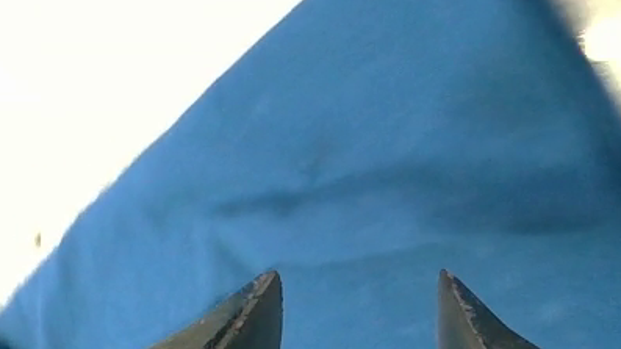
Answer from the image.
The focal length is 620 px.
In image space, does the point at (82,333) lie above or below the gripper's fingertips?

below

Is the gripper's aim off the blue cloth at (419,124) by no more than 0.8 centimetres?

nope

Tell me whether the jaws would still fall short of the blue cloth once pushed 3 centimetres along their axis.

yep

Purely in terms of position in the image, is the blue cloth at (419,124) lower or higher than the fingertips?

higher

